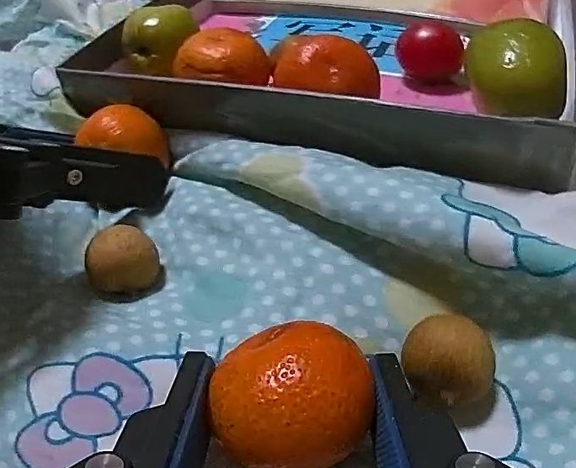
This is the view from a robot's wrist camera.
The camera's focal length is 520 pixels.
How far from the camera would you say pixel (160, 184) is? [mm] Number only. 184
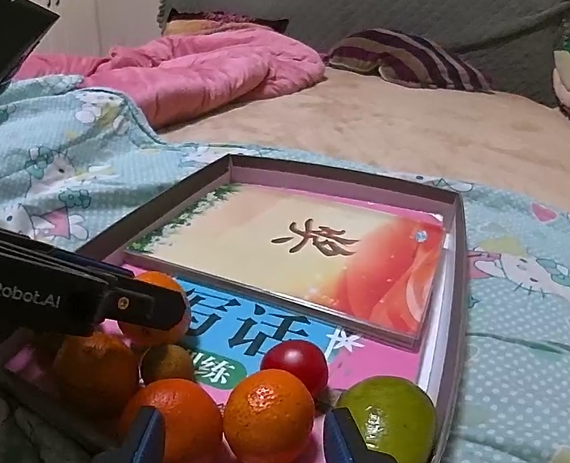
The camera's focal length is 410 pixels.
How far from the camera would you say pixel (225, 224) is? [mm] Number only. 310
